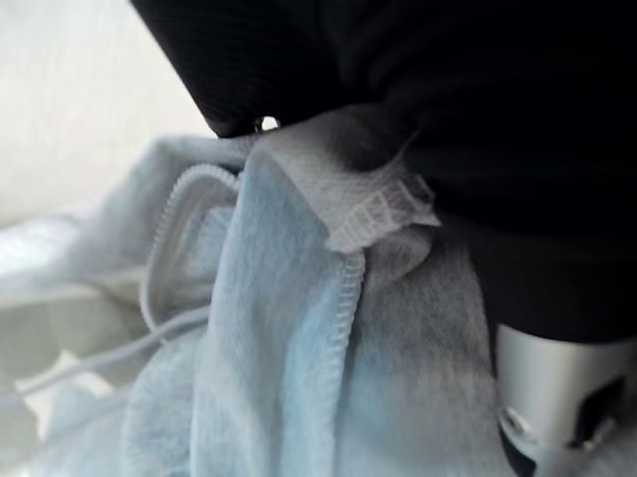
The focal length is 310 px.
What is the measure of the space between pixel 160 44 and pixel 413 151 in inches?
2.45

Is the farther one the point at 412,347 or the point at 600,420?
the point at 412,347

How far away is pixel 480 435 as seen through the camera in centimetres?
8.0

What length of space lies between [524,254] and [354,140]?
0.047m

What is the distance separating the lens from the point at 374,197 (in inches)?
2.96

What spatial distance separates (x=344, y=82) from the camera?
0.071m

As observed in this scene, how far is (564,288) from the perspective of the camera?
55 millimetres

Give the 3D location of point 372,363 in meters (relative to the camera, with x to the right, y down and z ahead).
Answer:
(0.013, 0.031, 0.089)

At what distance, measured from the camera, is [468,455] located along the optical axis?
79mm

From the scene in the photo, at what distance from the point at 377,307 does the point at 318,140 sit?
0.160ft

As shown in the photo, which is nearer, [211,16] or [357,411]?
[211,16]

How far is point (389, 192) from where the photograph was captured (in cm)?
7.4

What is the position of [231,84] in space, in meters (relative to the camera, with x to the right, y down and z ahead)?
(-0.024, -0.043, 0.079)

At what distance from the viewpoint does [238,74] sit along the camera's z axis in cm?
7.6

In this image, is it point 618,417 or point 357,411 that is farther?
point 357,411

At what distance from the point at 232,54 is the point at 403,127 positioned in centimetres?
4.4

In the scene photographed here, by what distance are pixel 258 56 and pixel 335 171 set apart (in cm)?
3.1

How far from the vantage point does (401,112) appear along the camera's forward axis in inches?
2.49

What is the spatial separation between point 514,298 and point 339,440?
0.061m

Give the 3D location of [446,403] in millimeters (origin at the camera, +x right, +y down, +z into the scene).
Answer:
(32, 39, 83)

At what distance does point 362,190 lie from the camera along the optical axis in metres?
0.077
